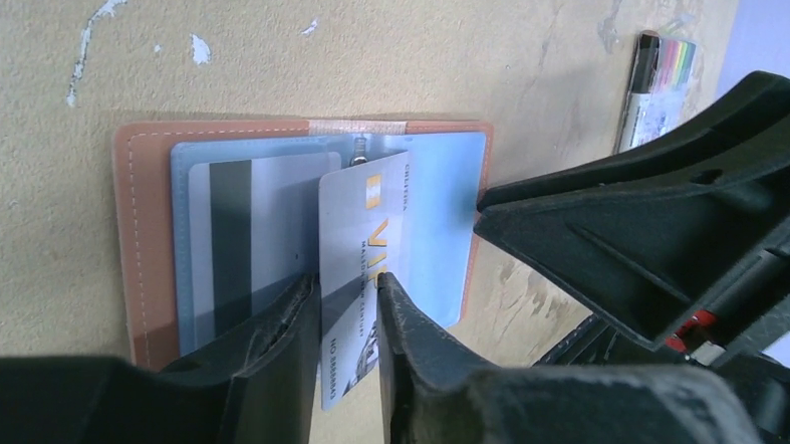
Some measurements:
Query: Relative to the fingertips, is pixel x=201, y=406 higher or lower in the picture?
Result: lower
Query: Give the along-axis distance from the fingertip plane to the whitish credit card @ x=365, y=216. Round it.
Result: 2 cm
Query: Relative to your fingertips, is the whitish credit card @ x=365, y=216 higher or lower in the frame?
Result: higher
